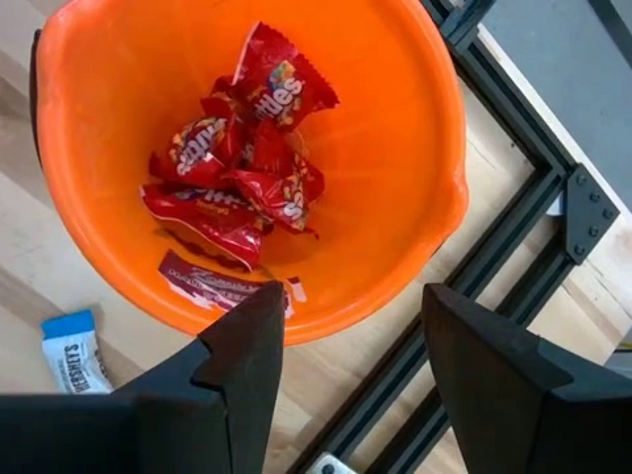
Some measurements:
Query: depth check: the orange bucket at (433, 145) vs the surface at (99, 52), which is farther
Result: The orange bucket at (433, 145).
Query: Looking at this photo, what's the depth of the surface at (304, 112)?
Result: 25.9 cm.
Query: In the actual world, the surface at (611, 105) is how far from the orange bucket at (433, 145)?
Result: 157.2 cm.
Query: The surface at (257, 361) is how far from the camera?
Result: 7.4 cm.
